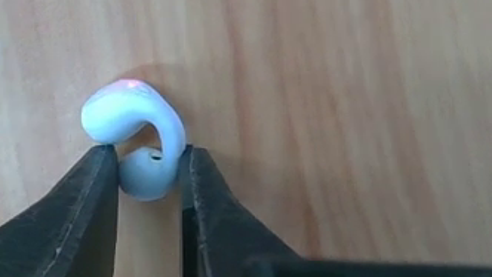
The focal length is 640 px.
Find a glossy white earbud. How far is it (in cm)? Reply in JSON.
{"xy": [126, 105], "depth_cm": 14.5}
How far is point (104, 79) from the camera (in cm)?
15.2
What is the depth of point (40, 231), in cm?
9.4
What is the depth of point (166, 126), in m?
0.145
